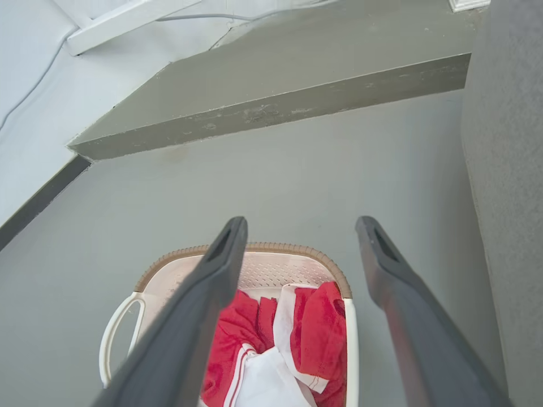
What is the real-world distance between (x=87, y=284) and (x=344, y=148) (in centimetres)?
62.1

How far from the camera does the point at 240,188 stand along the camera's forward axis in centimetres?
57.4

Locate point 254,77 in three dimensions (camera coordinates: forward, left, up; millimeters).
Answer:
(610, 37, 280)

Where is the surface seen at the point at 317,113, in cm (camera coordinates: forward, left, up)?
(56.8, -9.7, 18.8)

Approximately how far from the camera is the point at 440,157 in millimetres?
427

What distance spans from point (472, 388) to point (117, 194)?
812 mm

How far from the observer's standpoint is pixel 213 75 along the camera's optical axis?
68.4 centimetres

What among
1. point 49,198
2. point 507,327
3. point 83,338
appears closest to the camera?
point 507,327

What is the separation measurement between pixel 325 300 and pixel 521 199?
21.0 centimetres

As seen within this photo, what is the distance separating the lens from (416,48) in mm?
461

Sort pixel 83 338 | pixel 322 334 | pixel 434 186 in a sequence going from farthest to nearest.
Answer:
pixel 83 338 → pixel 434 186 → pixel 322 334

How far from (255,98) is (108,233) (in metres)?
0.47

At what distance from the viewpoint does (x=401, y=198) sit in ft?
1.39

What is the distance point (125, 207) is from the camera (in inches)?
27.51

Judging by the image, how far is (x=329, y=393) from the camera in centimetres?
31.2

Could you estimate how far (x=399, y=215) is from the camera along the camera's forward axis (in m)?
0.41

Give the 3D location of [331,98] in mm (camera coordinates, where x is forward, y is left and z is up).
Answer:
(532, -119, 207)

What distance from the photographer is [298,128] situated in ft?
1.91

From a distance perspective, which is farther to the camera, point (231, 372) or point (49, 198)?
point (49, 198)

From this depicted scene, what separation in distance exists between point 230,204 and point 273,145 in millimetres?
155

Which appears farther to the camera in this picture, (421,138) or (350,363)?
(421,138)

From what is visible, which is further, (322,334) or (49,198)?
(49,198)

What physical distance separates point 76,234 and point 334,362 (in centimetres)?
71.4
